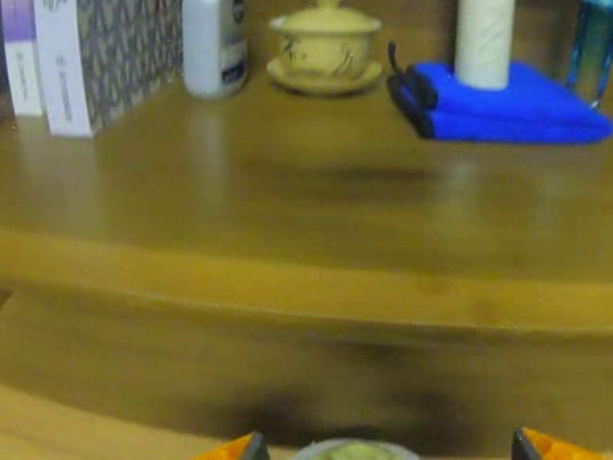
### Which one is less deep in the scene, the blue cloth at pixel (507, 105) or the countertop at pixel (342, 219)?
the countertop

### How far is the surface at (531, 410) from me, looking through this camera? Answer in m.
approx. 0.249 m

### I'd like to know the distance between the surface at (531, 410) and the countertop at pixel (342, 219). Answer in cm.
approx. 16.0 cm

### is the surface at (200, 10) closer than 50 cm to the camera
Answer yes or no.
yes

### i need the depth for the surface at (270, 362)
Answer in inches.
approx. 11.5 in

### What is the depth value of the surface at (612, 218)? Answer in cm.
approx. 22.8 cm

